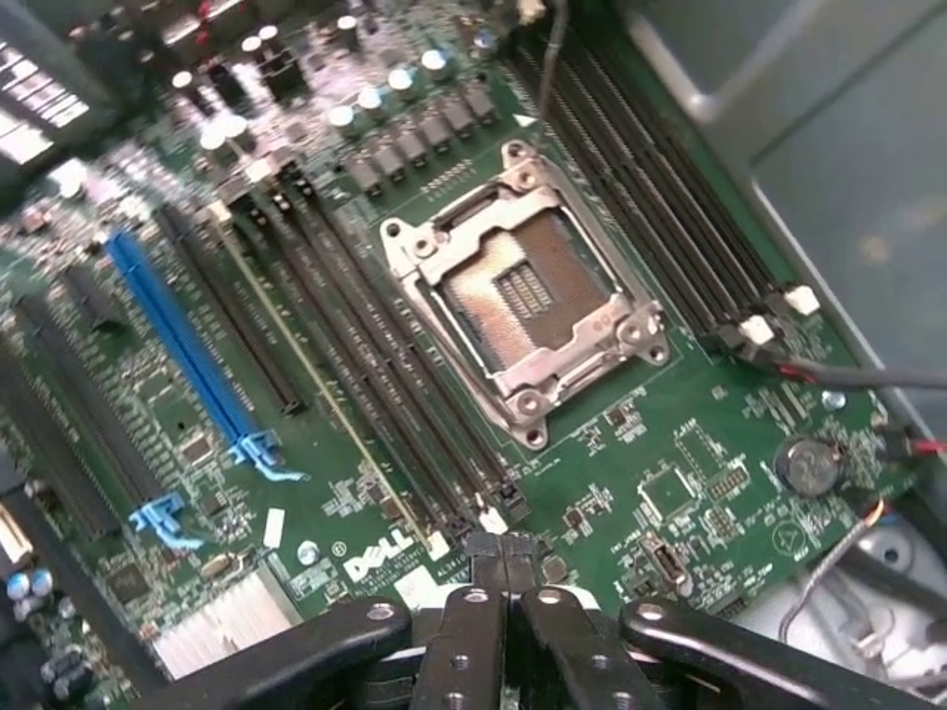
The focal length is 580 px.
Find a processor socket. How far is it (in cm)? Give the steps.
Pixel: (514, 277)
Opposite edges: (461, 199), (589, 384)
Span in pixels = sqrt((589 - 461)**2 + (384 - 199)**2) = 225 px
Physical span ~ 8.4 cm
Distance = focal length * physical span / span in pixels = 580 * 8.4 / 225 = 21.7 cm
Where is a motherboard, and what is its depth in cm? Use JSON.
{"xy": [346, 317], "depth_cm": 21.8}
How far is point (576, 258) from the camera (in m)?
0.22
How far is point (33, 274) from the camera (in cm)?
22.0
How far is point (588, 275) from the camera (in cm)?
22.0
